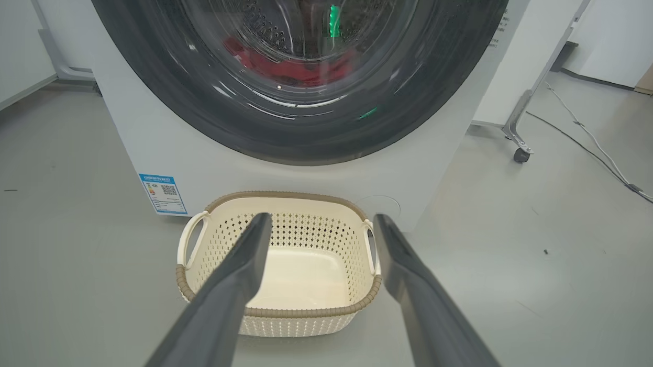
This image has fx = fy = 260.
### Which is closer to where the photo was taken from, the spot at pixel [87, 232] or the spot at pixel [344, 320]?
The spot at pixel [344, 320], I think.

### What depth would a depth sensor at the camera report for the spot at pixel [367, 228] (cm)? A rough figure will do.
41 centimeters or so.

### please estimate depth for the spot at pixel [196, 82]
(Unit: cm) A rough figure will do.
About 32 centimeters from the camera.

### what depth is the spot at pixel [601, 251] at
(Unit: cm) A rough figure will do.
The spot at pixel [601, 251] sits about 62 centimeters away.

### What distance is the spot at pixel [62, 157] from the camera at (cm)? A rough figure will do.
Around 61 centimeters.

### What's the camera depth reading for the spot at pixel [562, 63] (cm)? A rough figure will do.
Approximately 206 centimeters.

